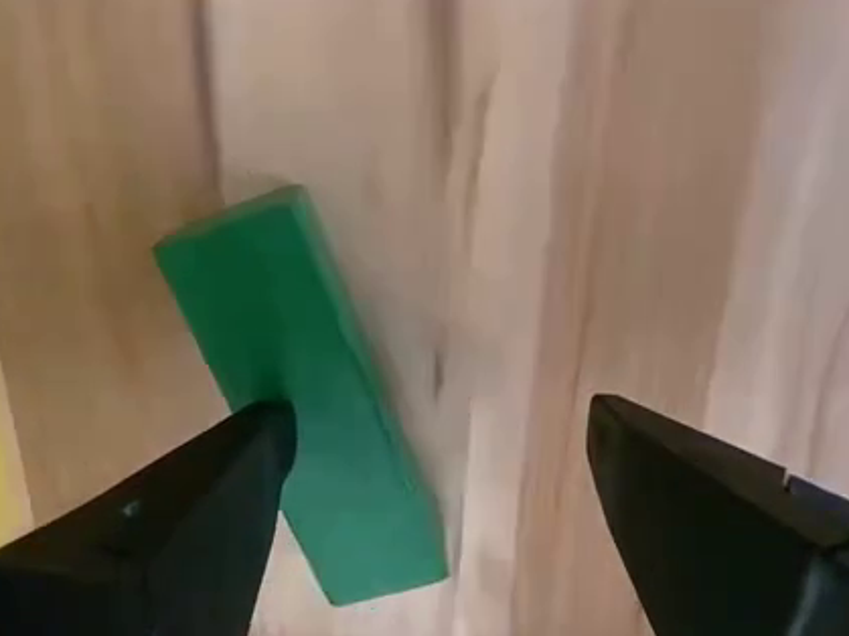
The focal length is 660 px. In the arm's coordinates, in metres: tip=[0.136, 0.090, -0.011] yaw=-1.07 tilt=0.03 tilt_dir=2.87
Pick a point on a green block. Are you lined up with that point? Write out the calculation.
Green block: at (246, 266)
Going straight down, the gripper lands at: (447, 412)
Offset right in the image ≈ -0.030 m
Offset up in the image ≈ 0.029 m
Image right, in the arm's axes = (cos(yaw), sin(yaw)) = (cos(-1.07), sin(-1.07)) = (0.480, -0.877)
Image up, in the arm's axes = (-sin(yaw), cos(yaw)) = (0.877, 0.480)
Move = offset right × image right + offset up × image up = -0.030 × (0.480, -0.877) + 0.029 × (0.877, 0.480) = (0.011, 0.040) m
New position = tip + move = (0.136, 0.090) + (0.011, 0.040) = (0.147, 0.130) m
Length of the move = √(0.011² + 0.040²) = 0.041 m
Lined up (within 0.02 m)? 0.041 ≥ 0.02, so no
